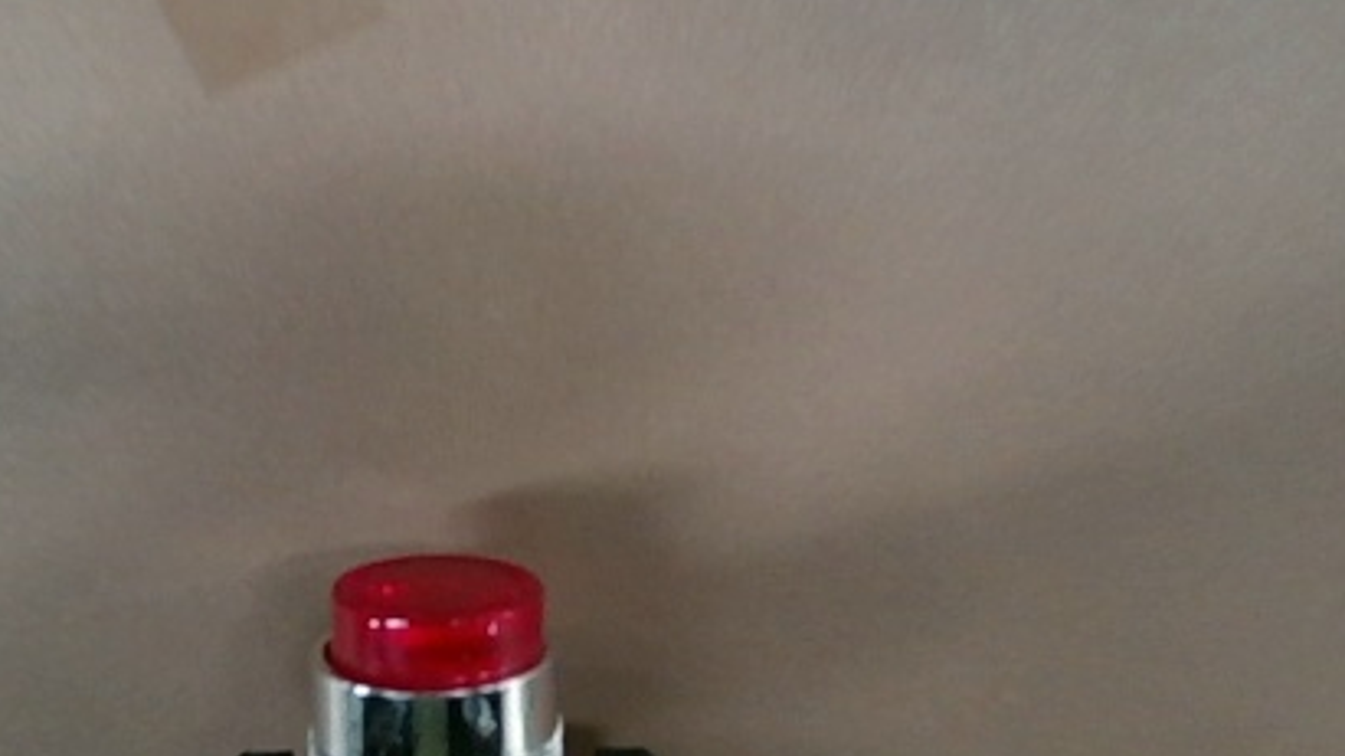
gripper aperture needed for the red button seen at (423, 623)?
0.022 m

